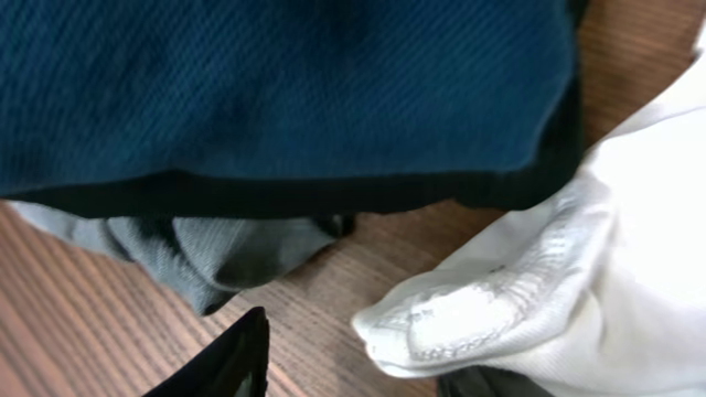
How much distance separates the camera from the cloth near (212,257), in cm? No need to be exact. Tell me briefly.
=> Around 10 cm.
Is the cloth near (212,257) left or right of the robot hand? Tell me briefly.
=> Left, as far as I can tell.
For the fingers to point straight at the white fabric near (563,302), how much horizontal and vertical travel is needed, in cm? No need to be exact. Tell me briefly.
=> Just 5 cm to the right and 1 cm up.
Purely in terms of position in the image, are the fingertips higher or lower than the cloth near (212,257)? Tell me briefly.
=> In the image, the fingertips appear lower than the cloth near (212,257).
